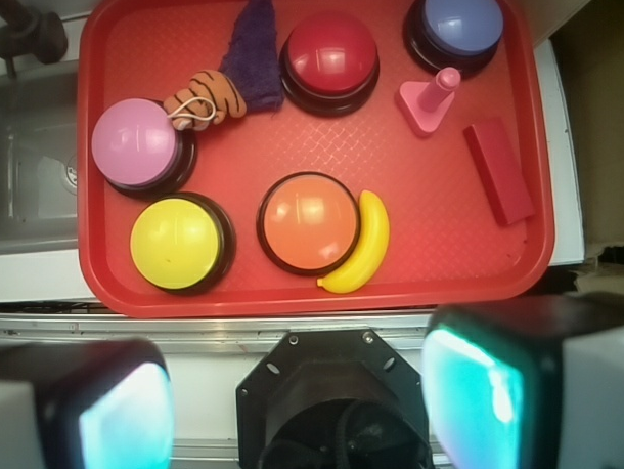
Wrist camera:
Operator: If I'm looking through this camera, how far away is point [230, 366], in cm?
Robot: 28.0cm
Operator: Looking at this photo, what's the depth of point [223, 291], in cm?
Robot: 28.6cm
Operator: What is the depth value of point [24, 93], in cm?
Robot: 29.2cm
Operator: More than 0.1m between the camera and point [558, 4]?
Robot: yep
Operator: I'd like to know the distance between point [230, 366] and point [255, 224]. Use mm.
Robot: 122mm
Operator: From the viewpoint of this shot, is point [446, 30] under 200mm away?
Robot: nope
